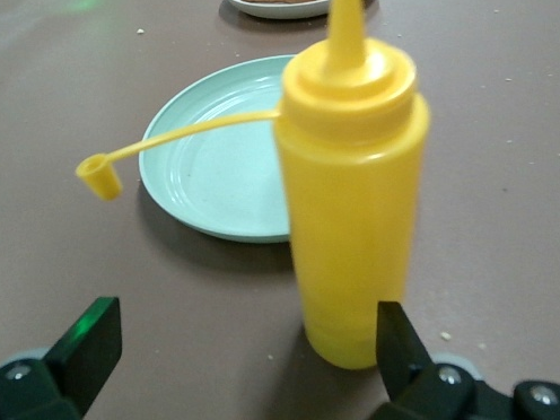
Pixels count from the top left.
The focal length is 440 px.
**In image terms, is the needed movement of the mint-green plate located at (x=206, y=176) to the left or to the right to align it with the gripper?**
right

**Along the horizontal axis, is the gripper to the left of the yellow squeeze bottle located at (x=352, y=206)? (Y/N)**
Y

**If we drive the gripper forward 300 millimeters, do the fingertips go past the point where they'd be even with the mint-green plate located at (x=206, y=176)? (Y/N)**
Y

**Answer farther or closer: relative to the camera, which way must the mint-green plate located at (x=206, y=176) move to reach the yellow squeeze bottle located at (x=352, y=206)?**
closer

